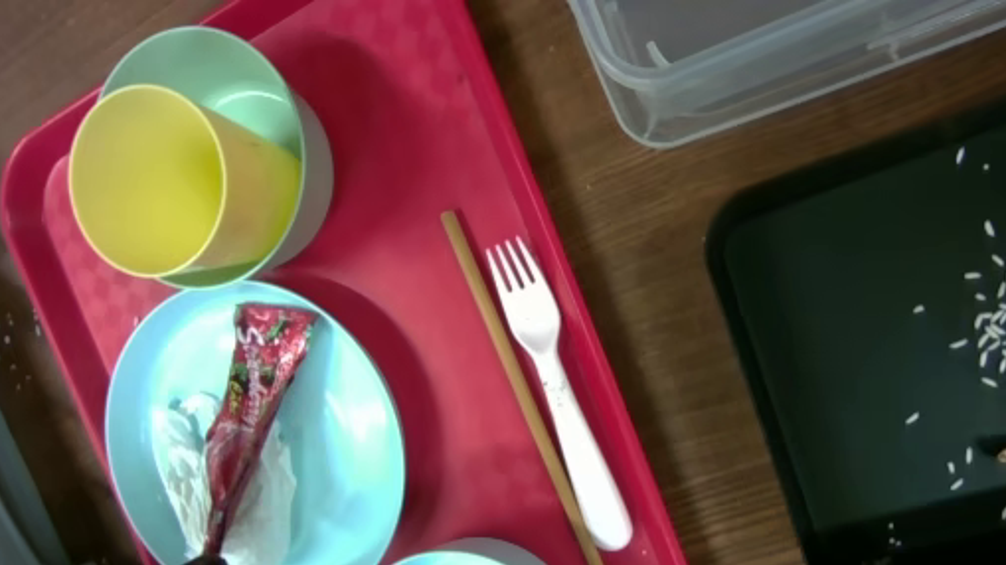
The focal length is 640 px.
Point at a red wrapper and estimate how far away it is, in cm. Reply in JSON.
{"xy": [273, 326], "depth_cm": 33.6}
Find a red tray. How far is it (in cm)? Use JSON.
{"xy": [378, 58], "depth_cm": 31.8}
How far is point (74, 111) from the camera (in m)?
0.351
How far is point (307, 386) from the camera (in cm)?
34.5
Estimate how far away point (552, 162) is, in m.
0.307
